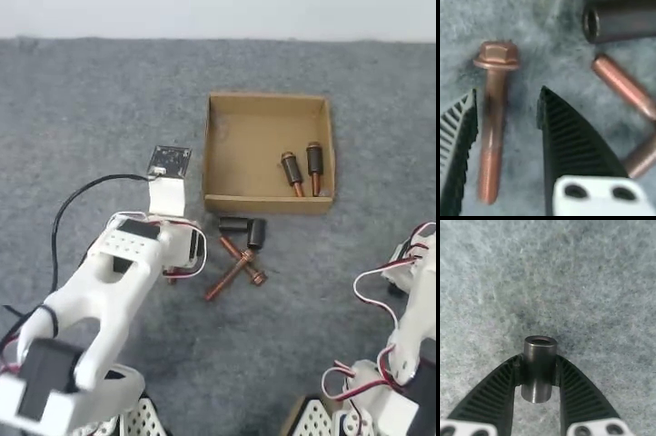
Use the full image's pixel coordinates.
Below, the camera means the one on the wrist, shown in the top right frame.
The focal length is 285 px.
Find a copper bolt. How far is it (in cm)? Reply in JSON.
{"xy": [492, 129], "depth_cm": 12.5}
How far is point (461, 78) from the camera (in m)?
0.132
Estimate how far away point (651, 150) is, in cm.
13.0
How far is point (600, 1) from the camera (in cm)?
12.3
